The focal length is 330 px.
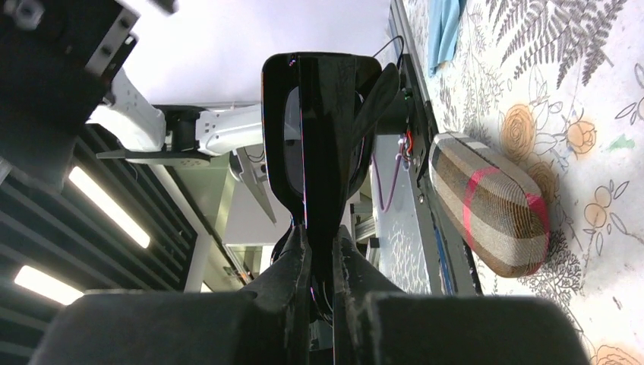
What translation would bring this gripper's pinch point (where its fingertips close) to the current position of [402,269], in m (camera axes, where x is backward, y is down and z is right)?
(-0.418, 0.125, 0.135)

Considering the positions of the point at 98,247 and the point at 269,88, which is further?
the point at 98,247

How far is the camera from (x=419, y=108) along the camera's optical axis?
430 millimetres

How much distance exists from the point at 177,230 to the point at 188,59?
347.4cm

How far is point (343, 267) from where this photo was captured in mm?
91

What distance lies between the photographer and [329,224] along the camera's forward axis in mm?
123

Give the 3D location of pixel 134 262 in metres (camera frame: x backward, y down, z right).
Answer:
(-3.149, 0.737, -1.847)

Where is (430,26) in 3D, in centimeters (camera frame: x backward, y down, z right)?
(-38.6, -18.8, 12.4)

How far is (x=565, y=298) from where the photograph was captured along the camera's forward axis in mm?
174

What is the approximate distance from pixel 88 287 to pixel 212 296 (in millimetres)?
3357

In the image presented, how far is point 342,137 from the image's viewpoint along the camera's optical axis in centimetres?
11.3

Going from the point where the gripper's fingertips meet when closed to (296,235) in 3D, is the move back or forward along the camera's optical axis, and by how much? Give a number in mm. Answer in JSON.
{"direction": "back", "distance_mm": 26}

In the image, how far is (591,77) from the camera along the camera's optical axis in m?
0.154

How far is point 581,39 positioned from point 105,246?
134.01 inches

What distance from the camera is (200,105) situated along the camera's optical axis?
832 mm

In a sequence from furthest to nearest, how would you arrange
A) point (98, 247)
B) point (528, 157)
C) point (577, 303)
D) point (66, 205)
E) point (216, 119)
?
point (98, 247), point (66, 205), point (216, 119), point (528, 157), point (577, 303)

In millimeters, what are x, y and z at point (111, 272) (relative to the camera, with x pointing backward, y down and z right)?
(-2884, 764, -1896)

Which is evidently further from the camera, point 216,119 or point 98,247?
point 98,247

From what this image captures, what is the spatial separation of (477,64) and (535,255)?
172 mm

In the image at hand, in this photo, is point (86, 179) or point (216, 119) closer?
point (216, 119)

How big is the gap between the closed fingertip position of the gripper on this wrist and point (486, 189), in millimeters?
102

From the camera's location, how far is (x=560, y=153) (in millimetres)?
175

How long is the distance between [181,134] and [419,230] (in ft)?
1.305

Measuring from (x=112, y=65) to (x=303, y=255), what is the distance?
7.59 inches

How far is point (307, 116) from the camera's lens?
11.0 cm

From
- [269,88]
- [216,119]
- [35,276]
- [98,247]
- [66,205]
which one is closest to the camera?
[269,88]

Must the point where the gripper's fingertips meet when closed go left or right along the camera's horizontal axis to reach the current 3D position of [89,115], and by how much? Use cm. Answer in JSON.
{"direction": "left", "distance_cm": 14.8}
